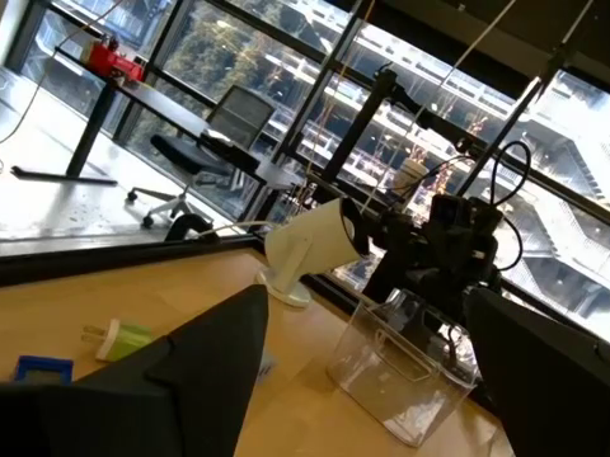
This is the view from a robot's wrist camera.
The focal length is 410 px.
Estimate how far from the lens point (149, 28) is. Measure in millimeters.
3936 millimeters.
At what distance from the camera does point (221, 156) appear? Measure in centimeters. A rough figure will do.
210 centimeters.
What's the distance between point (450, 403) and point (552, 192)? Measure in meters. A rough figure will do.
3.17 meters.
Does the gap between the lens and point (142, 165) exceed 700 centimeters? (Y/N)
N.
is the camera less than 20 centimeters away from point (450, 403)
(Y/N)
N.
